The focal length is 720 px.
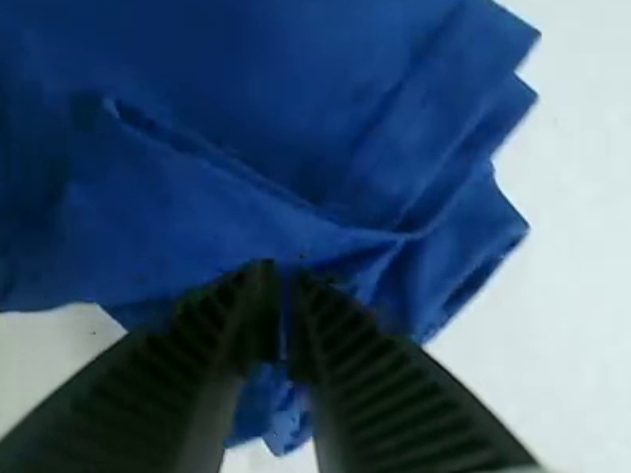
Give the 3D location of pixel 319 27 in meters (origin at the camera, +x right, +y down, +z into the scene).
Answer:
(0.001, -0.054, 0.183)

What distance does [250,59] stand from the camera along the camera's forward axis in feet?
0.606

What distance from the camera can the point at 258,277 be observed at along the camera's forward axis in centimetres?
12.7

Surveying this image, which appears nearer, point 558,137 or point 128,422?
point 128,422

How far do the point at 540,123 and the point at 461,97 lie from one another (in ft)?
0.125

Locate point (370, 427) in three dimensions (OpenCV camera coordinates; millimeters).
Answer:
(7, 24, 93)

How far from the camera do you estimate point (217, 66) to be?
0.185 m

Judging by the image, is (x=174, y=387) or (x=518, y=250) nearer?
(x=174, y=387)

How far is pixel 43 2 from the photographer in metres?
0.183

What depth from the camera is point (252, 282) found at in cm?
12.5

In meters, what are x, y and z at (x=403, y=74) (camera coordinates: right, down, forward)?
(0.023, -0.043, 0.186)

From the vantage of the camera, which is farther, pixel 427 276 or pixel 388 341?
pixel 427 276

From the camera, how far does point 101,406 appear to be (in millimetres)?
95

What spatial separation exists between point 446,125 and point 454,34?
24 millimetres

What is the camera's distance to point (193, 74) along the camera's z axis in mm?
185

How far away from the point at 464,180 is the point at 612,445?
9.9cm

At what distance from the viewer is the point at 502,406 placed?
21.9 centimetres

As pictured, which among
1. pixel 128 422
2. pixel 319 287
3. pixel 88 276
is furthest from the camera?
pixel 88 276

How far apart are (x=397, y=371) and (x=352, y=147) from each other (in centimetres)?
9.3

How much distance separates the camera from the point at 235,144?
7.33 inches

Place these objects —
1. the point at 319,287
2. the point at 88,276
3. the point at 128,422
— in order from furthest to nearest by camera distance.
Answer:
the point at 88,276 > the point at 319,287 > the point at 128,422
